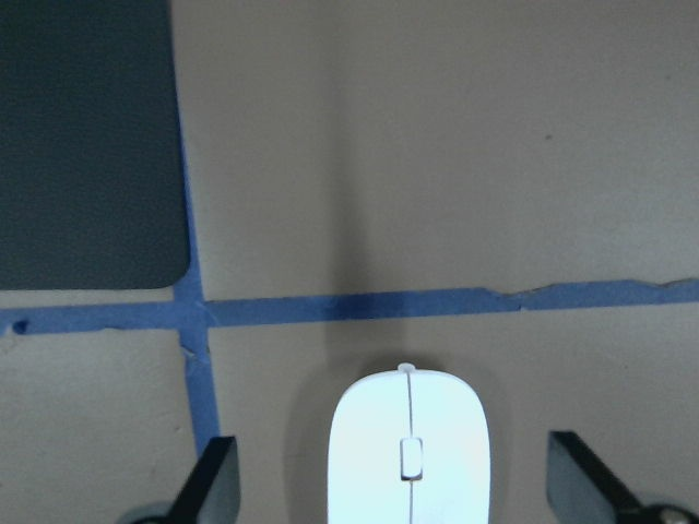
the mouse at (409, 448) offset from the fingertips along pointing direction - 0.4 inches
